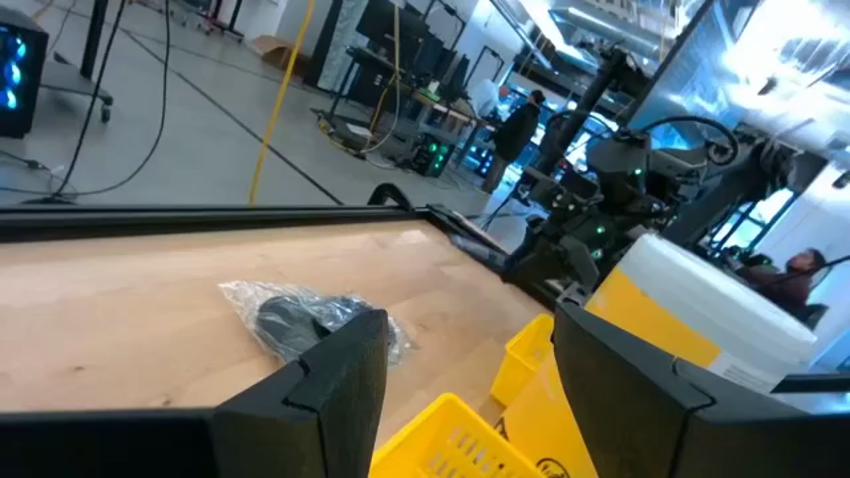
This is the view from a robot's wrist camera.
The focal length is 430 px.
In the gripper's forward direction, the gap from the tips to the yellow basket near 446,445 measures 12.3 cm.
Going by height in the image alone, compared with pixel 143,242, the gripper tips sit lower.
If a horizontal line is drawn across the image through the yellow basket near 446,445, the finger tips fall above it.
